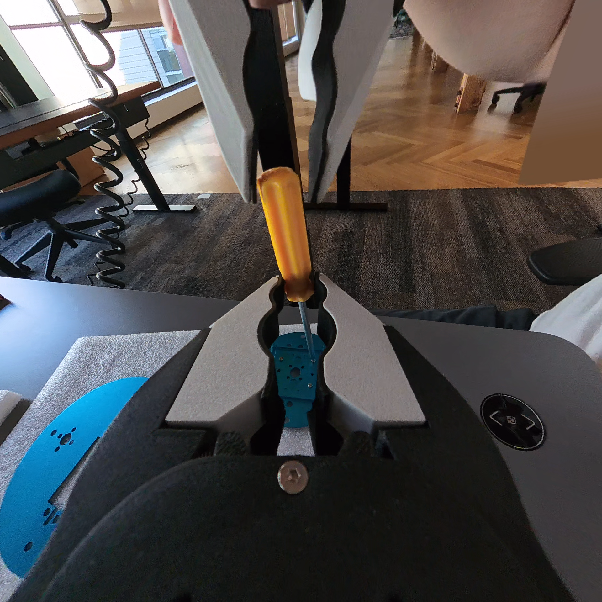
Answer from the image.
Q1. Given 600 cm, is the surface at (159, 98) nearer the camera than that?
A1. Yes.

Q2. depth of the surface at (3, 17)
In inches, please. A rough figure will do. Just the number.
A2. 96

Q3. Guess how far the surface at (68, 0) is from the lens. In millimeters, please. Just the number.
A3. 2849

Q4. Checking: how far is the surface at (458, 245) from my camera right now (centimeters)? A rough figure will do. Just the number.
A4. 133

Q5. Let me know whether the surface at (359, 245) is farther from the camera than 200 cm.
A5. No.

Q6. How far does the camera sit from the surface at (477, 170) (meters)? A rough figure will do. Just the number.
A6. 1.83

